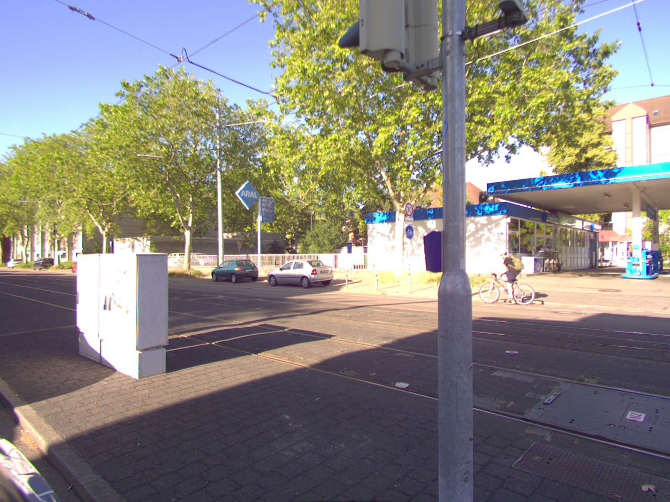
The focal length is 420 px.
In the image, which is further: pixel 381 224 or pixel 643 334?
pixel 381 224

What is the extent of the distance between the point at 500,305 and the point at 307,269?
10.6 metres

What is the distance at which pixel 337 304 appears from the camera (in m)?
12.0

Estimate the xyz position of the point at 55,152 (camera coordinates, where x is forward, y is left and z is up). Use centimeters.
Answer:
(4374, 2883, 985)

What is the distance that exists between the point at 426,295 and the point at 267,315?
8.70 metres

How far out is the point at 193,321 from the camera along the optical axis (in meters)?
9.12

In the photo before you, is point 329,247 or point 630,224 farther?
point 630,224

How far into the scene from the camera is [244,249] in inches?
2146

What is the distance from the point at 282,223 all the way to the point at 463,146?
6099 centimetres

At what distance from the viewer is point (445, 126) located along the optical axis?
1838mm

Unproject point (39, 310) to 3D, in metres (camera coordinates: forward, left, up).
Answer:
(11.50, 8.01, -1.57)

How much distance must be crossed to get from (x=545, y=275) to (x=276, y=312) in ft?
62.2

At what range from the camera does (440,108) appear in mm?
1887

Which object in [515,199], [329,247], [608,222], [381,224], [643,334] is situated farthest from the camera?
[608,222]

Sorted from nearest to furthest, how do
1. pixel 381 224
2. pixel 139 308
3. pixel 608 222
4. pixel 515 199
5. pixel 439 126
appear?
pixel 439 126 < pixel 139 308 < pixel 515 199 < pixel 381 224 < pixel 608 222

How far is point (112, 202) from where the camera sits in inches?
1602

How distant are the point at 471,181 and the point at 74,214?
5342 centimetres

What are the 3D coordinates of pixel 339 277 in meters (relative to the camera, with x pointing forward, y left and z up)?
(25.30, -0.30, -1.59)

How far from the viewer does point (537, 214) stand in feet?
86.2

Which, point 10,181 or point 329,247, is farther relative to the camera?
point 10,181

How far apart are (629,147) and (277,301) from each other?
174 feet

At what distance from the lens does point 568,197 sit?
24.1m

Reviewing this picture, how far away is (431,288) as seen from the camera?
1866 cm
